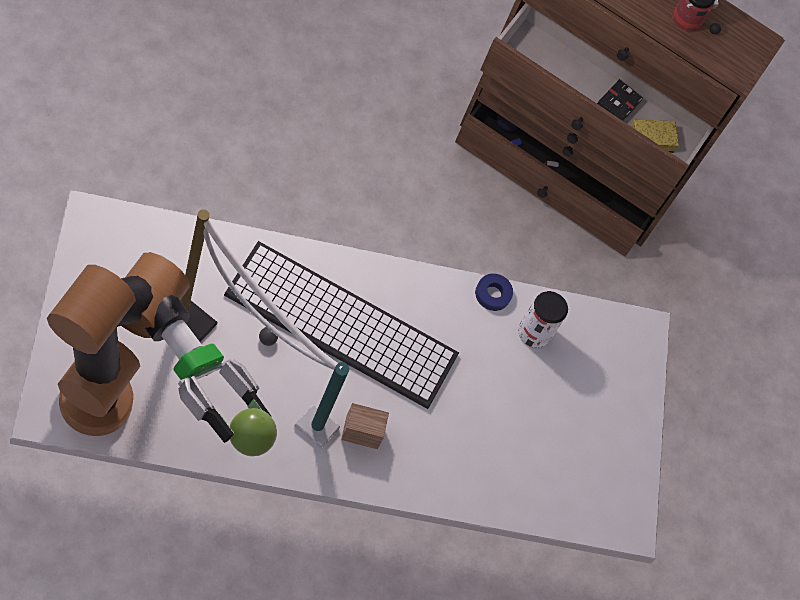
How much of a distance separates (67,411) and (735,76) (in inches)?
66.60

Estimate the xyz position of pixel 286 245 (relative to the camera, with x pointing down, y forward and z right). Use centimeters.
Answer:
(-10.3, 338.3, -21.5)

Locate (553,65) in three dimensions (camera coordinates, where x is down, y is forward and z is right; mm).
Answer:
(-552, 4192, 361)

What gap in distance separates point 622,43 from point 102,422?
1.553 m

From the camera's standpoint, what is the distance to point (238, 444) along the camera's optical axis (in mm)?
2878

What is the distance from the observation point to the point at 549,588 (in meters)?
4.118

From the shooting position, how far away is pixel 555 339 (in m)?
3.412

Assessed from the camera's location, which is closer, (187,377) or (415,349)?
(187,377)

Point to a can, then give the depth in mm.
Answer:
(543, 319), 3289 mm

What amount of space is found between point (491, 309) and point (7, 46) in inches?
66.11

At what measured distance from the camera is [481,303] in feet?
11.175

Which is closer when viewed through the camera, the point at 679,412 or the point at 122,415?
the point at 122,415

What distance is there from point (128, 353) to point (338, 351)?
43.1 centimetres

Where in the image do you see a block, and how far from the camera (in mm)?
[365, 426], 3191 mm

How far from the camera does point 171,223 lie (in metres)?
3.355

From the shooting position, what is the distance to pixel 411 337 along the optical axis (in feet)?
10.938

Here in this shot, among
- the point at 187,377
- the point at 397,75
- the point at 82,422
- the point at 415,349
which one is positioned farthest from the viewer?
the point at 397,75

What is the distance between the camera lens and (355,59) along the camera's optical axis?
463.0cm

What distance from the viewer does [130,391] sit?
3.159m
